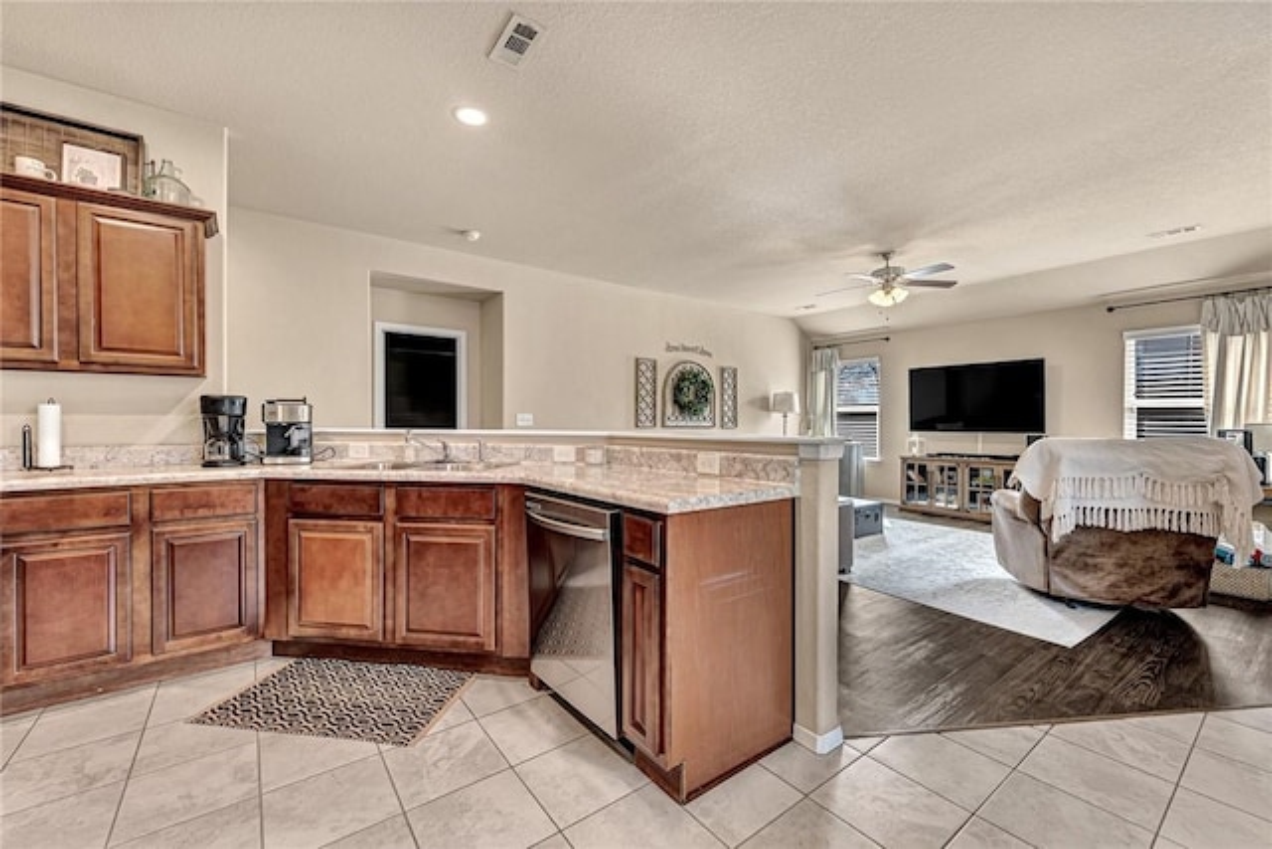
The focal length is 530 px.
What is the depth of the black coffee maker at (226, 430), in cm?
260.9
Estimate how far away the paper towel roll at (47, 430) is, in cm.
229.3
